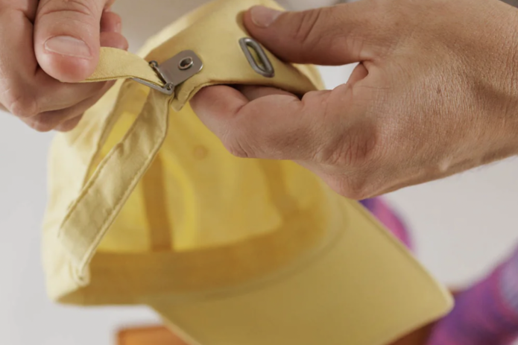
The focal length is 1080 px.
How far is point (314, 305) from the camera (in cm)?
64.6
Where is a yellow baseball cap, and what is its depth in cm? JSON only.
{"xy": [220, 218], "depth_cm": 61.1}
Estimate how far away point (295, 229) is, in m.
0.617
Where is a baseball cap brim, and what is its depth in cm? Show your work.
Location: (314, 308)
Opposite edges: (188, 342), (430, 276)
Span in pixels = √((430 - 188)² + (342 - 276)²) = 251 px
Actual span ≈ 14.9 cm
Distance from the camera = focal length × actual span / span in pixels = 1080 × 14.9 / 251 = 64.1 cm
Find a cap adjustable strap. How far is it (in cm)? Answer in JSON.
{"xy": [154, 115], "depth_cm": 47.5}
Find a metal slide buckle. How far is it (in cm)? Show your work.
Location: (173, 71)
Opposite edges: (139, 83), (200, 59)
Span in pixels = √((200 - 139)² + (83 - 59)²) = 66 px
Actual span ≈ 2.8 cm
Distance from the camera = focal length × actual span / span in pixels = 1080 × 2.8 / 66 = 45.8 cm
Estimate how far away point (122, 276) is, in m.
0.592
